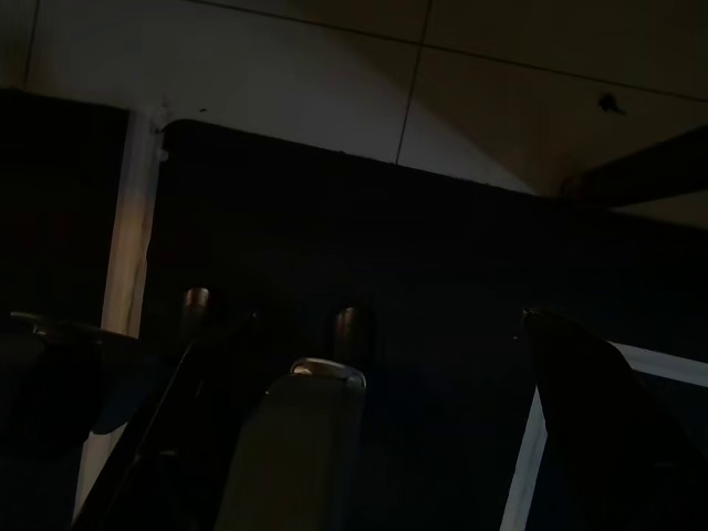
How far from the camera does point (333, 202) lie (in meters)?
0.67

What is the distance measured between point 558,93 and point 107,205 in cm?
70.0

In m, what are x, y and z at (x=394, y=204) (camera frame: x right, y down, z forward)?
(0.059, -0.083, 0.665)

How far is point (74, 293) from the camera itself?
68.6cm

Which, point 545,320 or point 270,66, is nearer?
point 545,320

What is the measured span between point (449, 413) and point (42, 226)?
68.7cm

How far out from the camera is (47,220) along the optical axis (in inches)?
26.89

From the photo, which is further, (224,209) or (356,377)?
(224,209)

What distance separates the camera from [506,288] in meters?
0.66

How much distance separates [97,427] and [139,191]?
401 millimetres

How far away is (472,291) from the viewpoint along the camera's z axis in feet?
2.18

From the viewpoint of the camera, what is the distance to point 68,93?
2.234ft

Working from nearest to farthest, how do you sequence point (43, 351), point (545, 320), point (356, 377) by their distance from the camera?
point (545, 320) → point (356, 377) → point (43, 351)

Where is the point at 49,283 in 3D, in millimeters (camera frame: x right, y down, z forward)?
(-474, 38, 686)

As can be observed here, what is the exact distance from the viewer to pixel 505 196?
0.66m

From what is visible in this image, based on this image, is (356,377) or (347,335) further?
(347,335)

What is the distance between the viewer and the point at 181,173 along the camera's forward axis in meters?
0.68

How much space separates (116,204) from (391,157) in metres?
0.42

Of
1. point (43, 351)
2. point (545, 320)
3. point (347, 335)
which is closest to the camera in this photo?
point (545, 320)

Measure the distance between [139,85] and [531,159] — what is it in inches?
23.72

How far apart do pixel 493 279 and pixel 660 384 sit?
11.56 inches

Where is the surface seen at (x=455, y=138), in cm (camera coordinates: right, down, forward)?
(15.0, -18.0, 66.2)

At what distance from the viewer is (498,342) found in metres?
0.66
